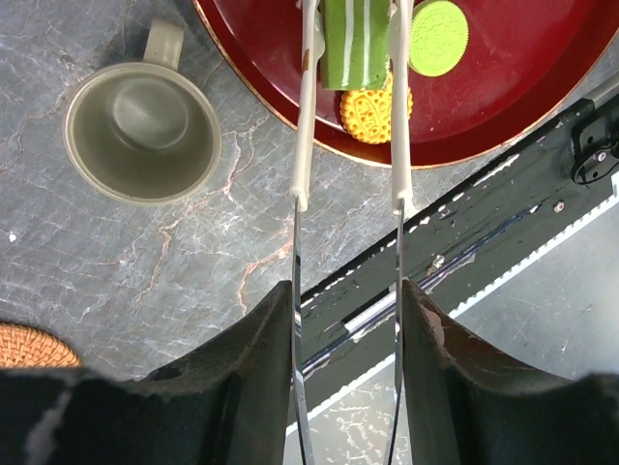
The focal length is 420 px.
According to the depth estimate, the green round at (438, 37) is 9.9 inches from the camera.
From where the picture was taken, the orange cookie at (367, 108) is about 10.3 inches away.
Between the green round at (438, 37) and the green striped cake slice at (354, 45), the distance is 2.9 inches.
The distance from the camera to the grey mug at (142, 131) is 9.5 inches.
